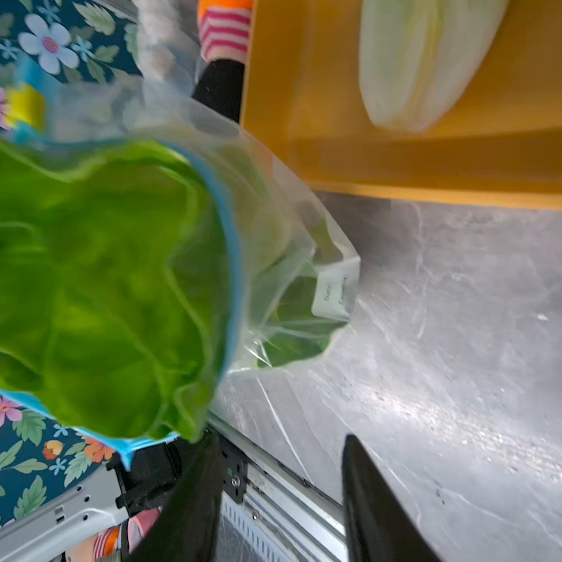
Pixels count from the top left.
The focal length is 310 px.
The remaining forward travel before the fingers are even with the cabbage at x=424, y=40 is 18 centimetres.
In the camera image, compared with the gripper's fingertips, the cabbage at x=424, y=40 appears higher.
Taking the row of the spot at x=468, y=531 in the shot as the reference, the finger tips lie above it.
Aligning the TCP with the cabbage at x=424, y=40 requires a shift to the right.
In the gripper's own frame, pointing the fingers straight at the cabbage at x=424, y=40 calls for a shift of 10 centimetres right and 12 centimetres up.
